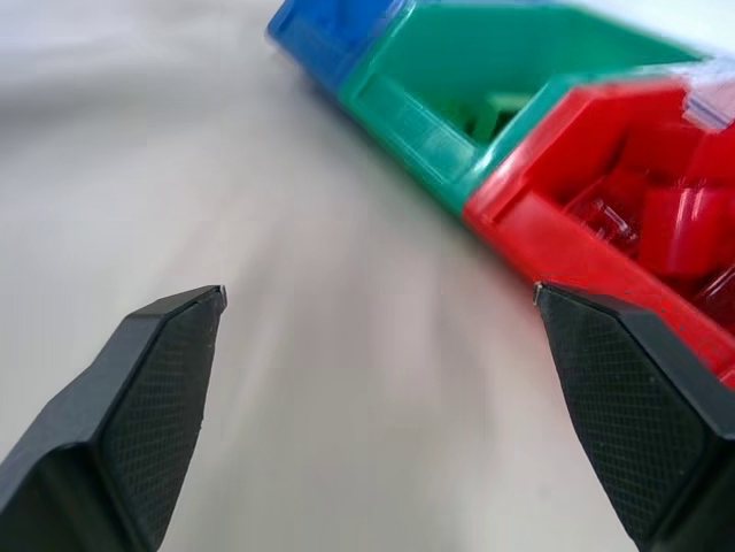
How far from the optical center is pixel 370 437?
0.471ft

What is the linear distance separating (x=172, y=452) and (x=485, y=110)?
221 millimetres

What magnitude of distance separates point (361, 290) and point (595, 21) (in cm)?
24.9

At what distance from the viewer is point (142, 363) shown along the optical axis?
0.212ft

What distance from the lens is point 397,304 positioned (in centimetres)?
18.8

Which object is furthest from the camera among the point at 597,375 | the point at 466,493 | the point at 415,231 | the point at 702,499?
the point at 415,231

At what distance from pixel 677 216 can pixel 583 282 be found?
0.140ft

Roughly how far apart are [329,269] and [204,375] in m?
0.11

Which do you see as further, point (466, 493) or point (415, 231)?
point (415, 231)

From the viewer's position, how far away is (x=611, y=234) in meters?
0.19

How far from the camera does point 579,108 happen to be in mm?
176

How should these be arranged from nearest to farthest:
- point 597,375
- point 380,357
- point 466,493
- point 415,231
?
point 597,375 → point 466,493 → point 380,357 → point 415,231

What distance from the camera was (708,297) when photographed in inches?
6.82

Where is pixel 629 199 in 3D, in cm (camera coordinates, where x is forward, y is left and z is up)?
(18.5, -11.1, 3.1)

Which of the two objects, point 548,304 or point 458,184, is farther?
point 458,184

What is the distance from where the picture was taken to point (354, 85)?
0.25 meters

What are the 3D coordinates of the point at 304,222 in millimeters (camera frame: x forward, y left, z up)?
(219, 27, 25)

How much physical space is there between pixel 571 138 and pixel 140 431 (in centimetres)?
18.3

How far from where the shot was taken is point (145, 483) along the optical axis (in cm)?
6.4

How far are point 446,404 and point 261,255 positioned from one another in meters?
0.10

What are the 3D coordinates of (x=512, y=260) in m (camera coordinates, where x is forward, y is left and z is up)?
(0.185, -0.062, 0.006)

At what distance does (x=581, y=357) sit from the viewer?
8.3 cm

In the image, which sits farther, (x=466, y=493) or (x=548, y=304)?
(x=466, y=493)
